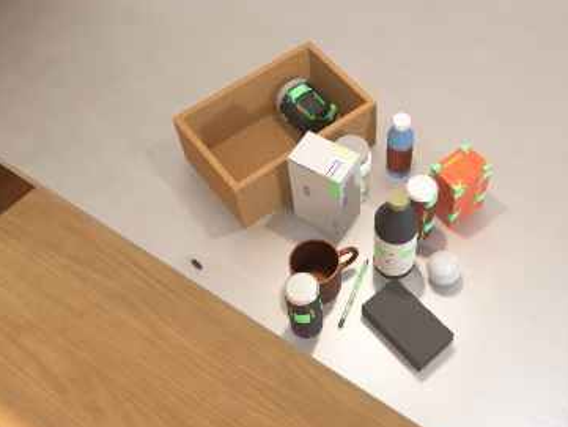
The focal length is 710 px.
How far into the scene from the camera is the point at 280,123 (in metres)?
1.385

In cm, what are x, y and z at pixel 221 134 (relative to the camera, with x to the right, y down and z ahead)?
(-11.8, -14.9, 135.5)

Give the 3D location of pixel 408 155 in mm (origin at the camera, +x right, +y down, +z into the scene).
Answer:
(219, -103, 1243)

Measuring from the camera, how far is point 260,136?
137.3 cm

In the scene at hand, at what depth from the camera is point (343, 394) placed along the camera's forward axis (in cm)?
197.2

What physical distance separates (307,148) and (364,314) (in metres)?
0.282

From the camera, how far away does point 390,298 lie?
1135mm

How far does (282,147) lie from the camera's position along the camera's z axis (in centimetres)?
135.4

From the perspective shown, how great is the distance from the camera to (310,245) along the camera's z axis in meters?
1.166

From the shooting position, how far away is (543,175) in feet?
4.165

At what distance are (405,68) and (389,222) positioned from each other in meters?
0.496

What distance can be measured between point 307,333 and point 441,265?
0.239 metres

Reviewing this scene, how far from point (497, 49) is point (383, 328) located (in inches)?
26.92

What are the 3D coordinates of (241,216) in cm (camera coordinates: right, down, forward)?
(-7.2, 0.5, 123.2)

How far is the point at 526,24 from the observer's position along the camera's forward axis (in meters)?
1.477

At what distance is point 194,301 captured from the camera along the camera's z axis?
216.9cm

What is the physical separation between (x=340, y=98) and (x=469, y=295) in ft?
1.446

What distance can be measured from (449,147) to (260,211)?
0.379m
